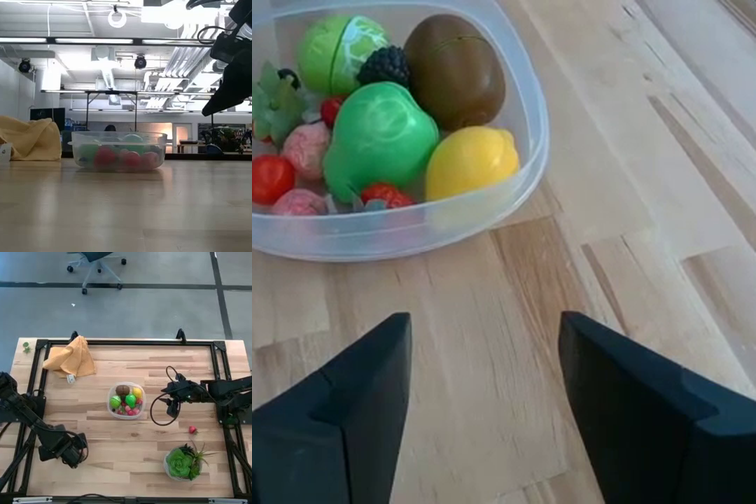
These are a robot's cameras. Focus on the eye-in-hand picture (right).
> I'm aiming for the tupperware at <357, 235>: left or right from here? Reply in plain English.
To bring the tool in line with the tupperware at <357, 235>, nudge it left.
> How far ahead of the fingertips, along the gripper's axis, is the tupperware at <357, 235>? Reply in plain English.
Along the gripper's pointing direction, the tupperware at <357, 235> lies ahead of the fingertips by 0.097 m.
